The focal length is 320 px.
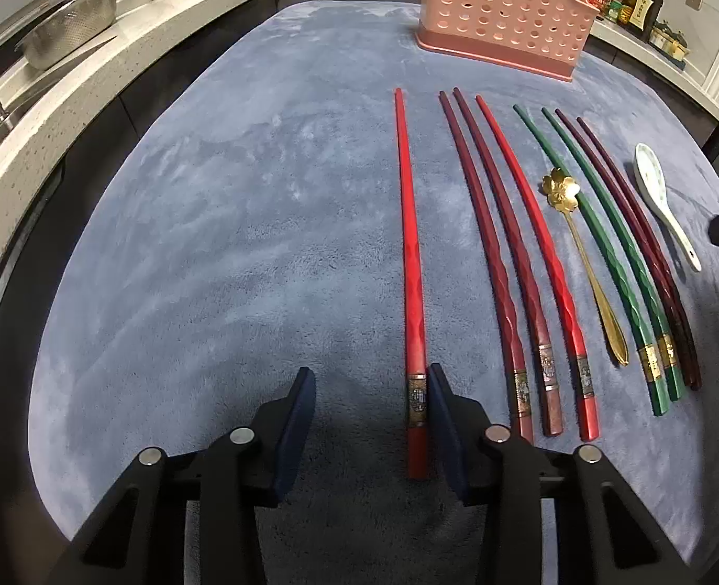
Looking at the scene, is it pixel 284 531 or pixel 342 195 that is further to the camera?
pixel 342 195

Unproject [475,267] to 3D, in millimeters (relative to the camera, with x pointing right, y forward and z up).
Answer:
(54, 143, 12)

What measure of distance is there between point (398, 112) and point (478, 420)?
194mm

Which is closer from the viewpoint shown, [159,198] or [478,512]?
[478,512]

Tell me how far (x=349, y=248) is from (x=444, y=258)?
0.044 meters

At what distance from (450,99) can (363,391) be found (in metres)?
0.214

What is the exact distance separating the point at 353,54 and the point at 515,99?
0.153 meters

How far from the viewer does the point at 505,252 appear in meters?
0.147

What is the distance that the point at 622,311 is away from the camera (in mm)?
133

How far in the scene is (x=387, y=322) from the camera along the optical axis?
13.2 cm

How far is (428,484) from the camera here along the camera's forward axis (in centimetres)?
10.4

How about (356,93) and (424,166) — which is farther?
(356,93)

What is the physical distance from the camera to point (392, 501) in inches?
4.01

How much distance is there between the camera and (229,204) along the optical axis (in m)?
0.161

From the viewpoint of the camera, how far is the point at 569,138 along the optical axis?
7.56 inches

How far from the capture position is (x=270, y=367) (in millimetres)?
124

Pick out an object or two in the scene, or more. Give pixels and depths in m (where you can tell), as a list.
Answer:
- gold spoon (584,259): 0.146 m
- blue-grey mat (221,223): 0.155 m
- metal colander (70,28)
- pink perforated utensil holder (502,7)

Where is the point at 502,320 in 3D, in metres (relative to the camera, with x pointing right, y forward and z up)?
(0.062, 0.131, -0.012)
